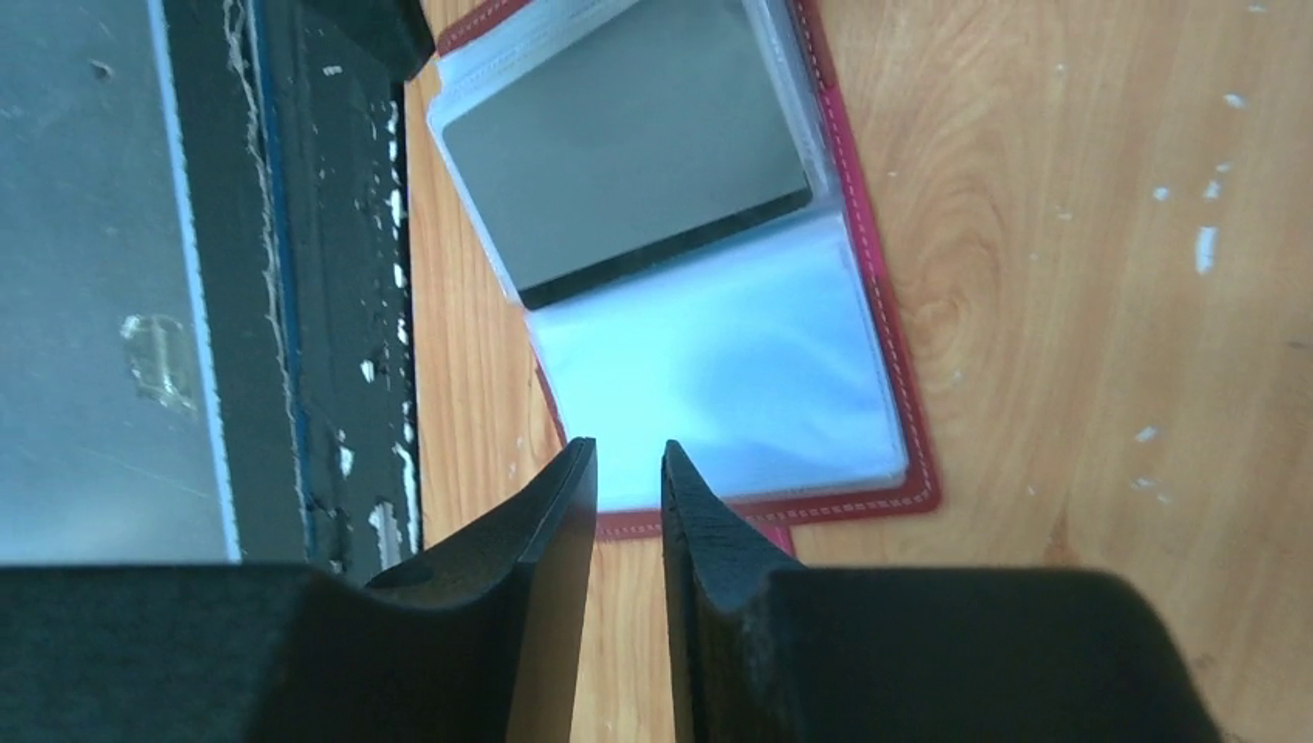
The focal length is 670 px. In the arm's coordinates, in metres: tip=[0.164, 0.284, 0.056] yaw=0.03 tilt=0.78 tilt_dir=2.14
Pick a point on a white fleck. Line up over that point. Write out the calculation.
White fleck: at (1205, 240)
Spot straight below the gripper: (680, 419)
Offset right in the image: about 0.105 m
Offset up in the image: about 0.048 m
Image right, in the arm's axes = (cos(yaw), sin(yaw)) = (cos(0.03), sin(0.03)) = (1.000, 0.030)
Image up, in the arm's axes = (-sin(yaw), cos(yaw)) = (-0.030, 1.000)
Move = offset right * image right + offset up * image up = 0.105 * (1.000, 0.030) + 0.048 * (-0.030, 1.000) = (0.104, 0.051) m
New position = tip + move = (0.164, 0.284) + (0.104, 0.051) = (0.268, 0.335) m
Length of the move = sqrt(0.104^2 + 0.051^2) = 0.116 m
Lined up to begin with (within 0.02 m)? 0.116 >= 0.02, so no
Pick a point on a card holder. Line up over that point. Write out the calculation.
Card holder: at (722, 347)
Spot straight below the gripper: (680, 419)
Offset right in the image: about 0.012 m
Offset up in the image: about 0.021 m
Image right, in the arm's axes = (cos(yaw), sin(yaw)) = (cos(0.03), sin(0.03)) = (1.000, 0.030)
Image up, in the arm's axes = (-sin(yaw), cos(yaw)) = (-0.030, 1.000)
Move = offset right * image right + offset up * image up = 0.012 * (1.000, 0.030) + 0.021 * (-0.030, 1.000) = (0.011, 0.021) m
New position = tip + move = (0.164, 0.284) + (0.011, 0.021) = (0.175, 0.305) m
Length of the move = sqrt(0.011^2 + 0.021^2) = 0.024 m
Lined up to begin with (within 0.02 m)? 0.024 >= 0.02, so no
